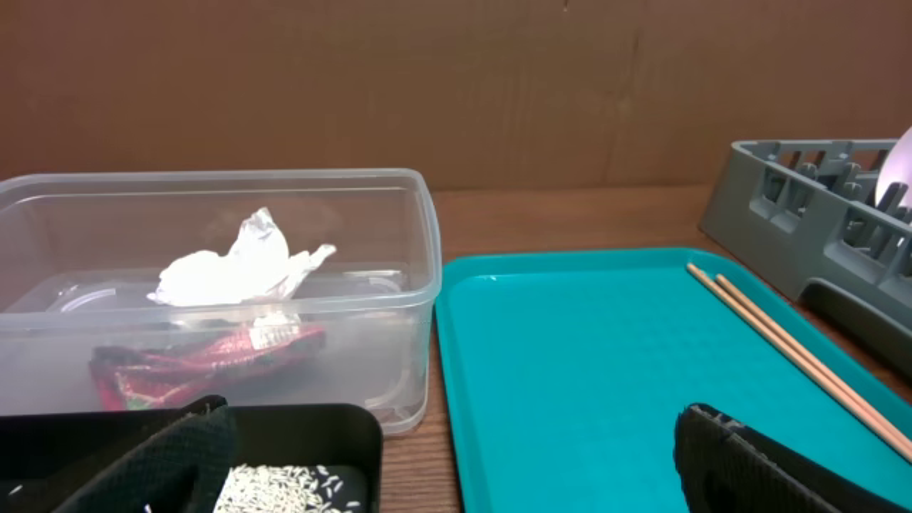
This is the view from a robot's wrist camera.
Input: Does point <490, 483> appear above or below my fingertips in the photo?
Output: below
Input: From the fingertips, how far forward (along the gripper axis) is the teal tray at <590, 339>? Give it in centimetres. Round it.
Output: 24cm
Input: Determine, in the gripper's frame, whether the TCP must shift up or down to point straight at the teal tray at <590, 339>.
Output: down
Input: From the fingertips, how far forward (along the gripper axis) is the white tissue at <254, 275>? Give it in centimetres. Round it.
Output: 23cm
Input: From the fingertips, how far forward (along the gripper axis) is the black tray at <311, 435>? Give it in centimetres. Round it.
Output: 11cm
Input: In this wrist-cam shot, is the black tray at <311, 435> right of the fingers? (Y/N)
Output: N
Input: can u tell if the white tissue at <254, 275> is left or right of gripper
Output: left
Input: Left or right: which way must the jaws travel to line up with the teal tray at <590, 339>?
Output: right
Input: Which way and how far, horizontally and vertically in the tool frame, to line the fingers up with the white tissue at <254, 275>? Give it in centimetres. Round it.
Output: left by 15cm and down by 9cm
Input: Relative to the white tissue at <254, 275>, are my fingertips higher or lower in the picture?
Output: lower
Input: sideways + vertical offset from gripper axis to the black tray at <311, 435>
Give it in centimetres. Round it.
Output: left by 8cm and down by 13cm
